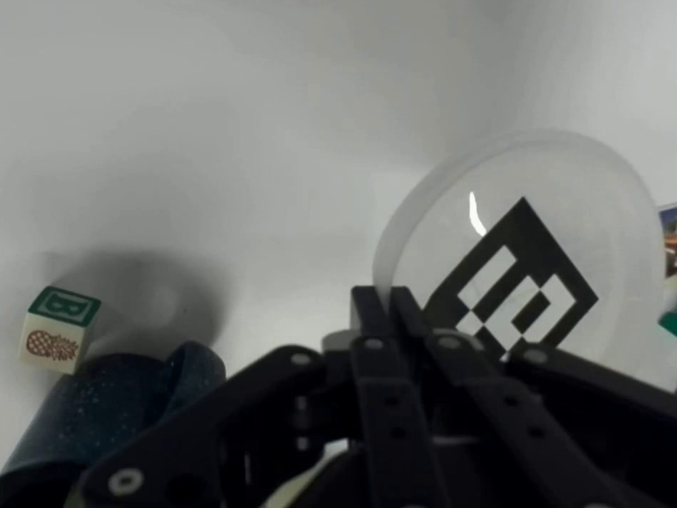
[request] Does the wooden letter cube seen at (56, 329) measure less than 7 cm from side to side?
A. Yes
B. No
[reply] A
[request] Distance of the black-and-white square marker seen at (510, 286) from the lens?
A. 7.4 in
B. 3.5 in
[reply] A
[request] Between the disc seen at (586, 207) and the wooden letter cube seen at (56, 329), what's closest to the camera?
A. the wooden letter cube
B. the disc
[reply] B
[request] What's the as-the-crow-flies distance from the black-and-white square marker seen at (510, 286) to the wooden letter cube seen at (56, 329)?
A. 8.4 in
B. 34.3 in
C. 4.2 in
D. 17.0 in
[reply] A
